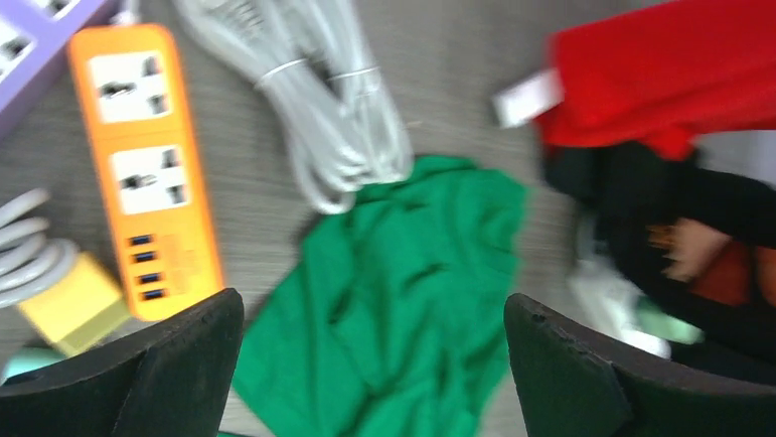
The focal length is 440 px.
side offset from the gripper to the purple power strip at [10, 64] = Left by 7 inches
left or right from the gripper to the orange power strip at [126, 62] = Left
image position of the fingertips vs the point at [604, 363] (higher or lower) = Higher
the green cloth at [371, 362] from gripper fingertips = 8 inches
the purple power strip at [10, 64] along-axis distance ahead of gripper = 5 inches
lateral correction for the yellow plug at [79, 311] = Left by 6 inches
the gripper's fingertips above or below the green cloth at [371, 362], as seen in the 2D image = Above
